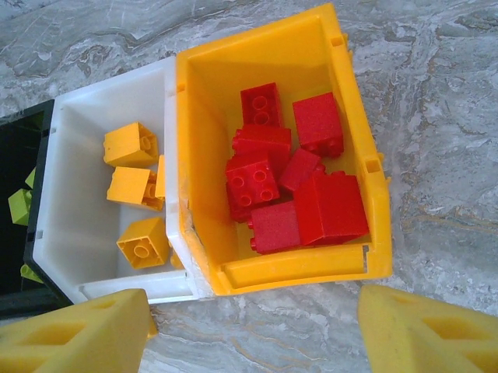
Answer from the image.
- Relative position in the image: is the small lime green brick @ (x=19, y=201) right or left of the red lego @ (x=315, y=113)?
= left
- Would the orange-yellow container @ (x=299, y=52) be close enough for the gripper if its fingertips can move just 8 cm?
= No.
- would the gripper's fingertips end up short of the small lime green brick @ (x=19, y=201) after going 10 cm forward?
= Yes.
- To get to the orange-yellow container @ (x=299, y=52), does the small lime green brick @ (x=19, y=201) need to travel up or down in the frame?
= up
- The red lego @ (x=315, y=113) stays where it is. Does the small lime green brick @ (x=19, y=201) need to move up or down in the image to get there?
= up
